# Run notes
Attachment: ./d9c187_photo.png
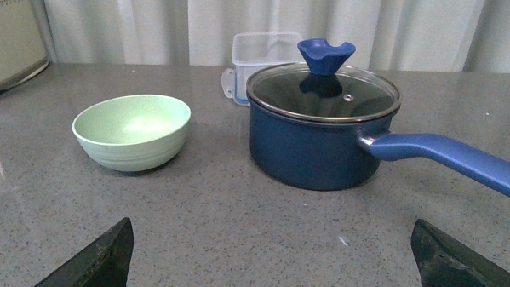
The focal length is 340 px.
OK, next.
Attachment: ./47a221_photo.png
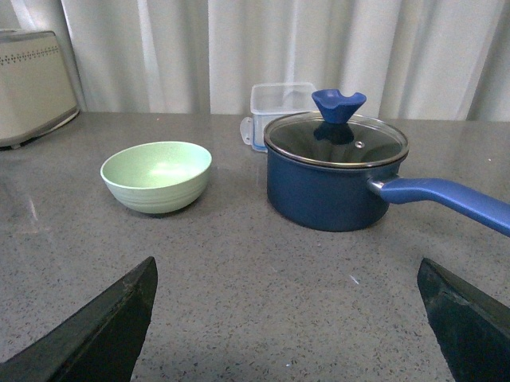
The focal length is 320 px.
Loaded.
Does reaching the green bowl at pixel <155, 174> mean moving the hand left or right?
left

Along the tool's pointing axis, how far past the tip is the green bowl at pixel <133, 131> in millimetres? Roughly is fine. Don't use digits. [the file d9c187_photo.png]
three hundred twenty-three millimetres

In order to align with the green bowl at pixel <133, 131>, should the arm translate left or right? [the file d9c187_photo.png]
left

